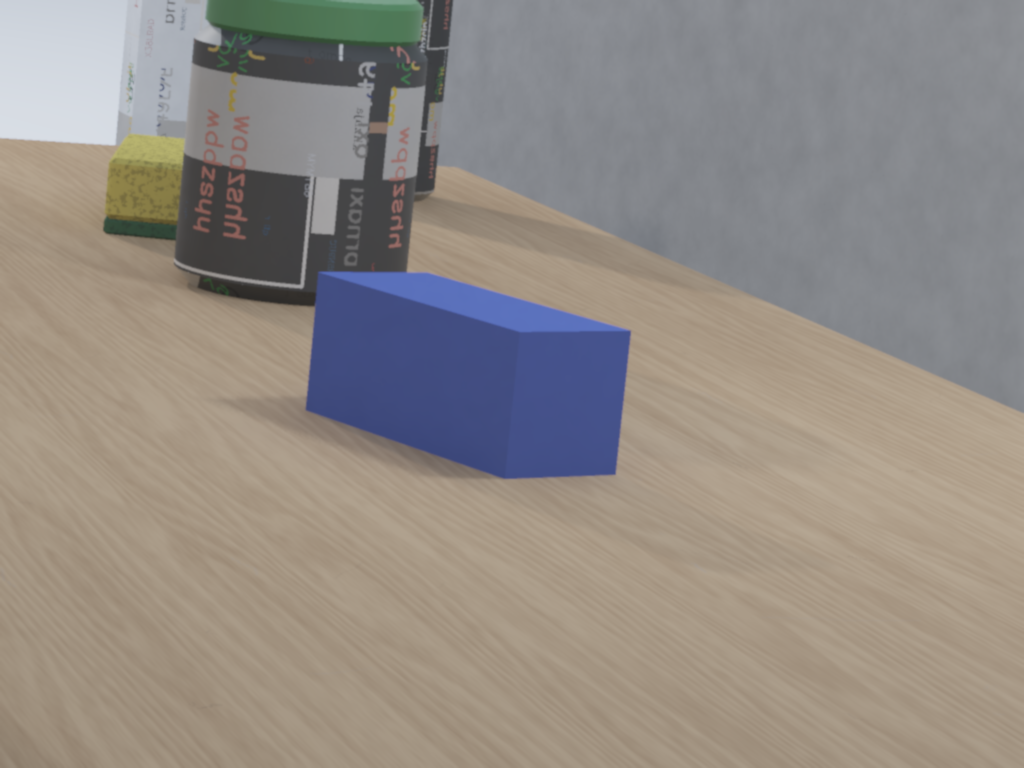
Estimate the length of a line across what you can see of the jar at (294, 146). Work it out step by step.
Actual span ≈ 8.2 cm
Endpoints: (185, 137), (417, 158)
Span in the image = √((417 - 185)² + (158 - 137)²) = 233 px
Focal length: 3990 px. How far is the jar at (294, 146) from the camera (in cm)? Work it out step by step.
Depth = focal length · actual span / span in the image = 3990 · 8.2 / 233 = 140.4 cm
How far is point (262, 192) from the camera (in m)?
1.392
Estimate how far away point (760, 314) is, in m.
1.503
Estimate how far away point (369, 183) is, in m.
1.399
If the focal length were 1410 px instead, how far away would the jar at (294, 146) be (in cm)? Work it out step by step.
Depth = focal length · actual span / span in the image = 1410 · 8.2 / 233 = 49.6 cm
